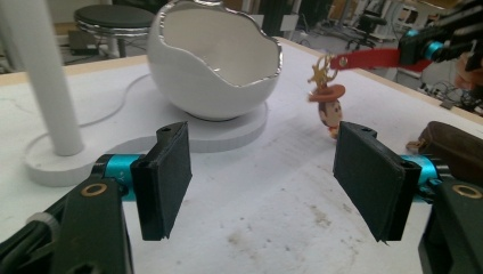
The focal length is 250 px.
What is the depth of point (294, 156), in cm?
26.4
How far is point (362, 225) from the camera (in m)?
0.20
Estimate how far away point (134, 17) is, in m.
0.98
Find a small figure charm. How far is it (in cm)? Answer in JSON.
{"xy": [324, 94], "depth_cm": 27.5}
